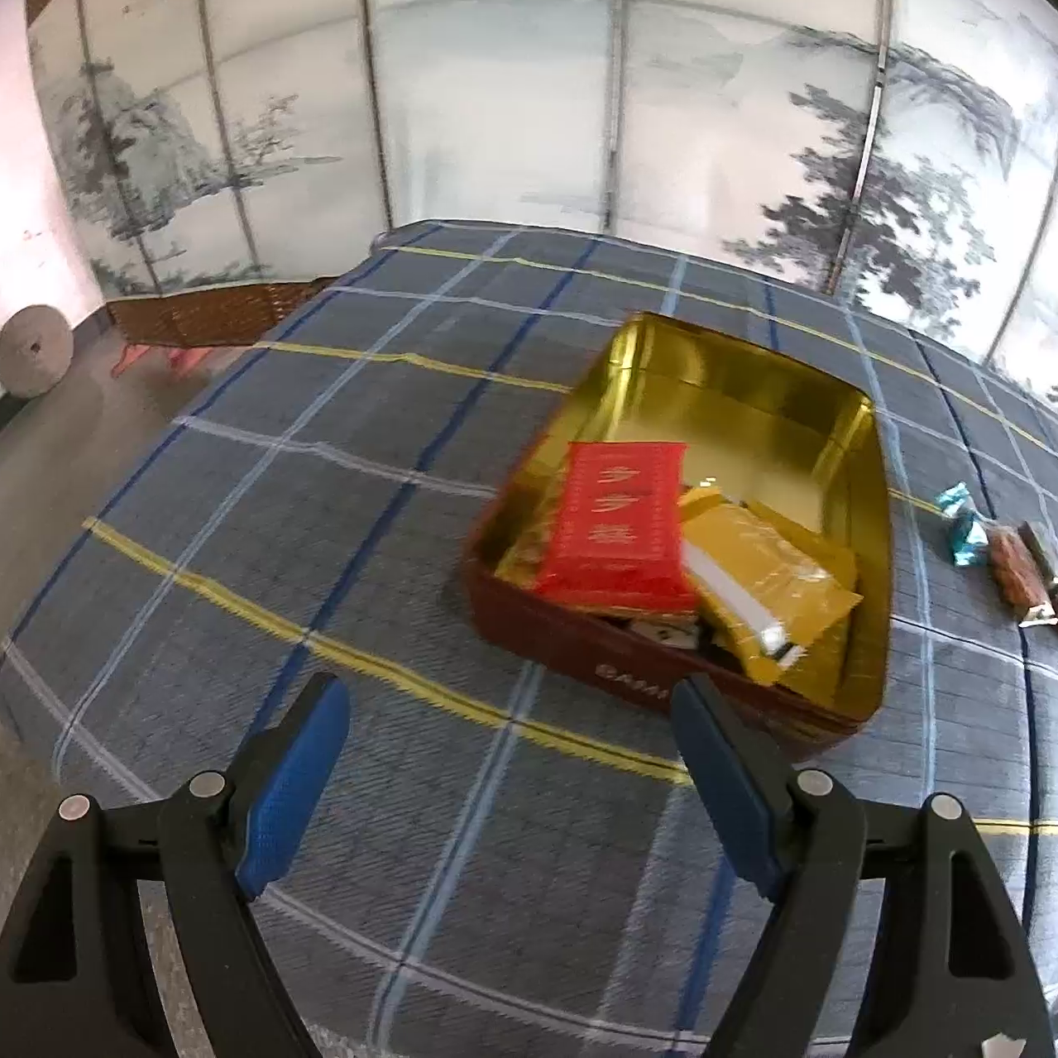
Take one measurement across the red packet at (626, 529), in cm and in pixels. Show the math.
Physical size ≈ 5.5 cm
Edges: (546, 527), (681, 531)
Size in pixels = √((681 − 546)² + (531 − 527)²) = 135 px
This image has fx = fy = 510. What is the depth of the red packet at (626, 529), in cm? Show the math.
Depth = focal length × physical size ÷ size in pixels = 510 × 5.5 ÷ 135 = 20.8 cm
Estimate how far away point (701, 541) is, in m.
0.206
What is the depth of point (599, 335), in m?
0.381
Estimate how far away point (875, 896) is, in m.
0.138
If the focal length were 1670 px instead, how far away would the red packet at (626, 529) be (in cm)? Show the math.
Depth = focal length × physical size ÷ size in pixels = 1670 × 5.5 ÷ 135 = 68.0 cm
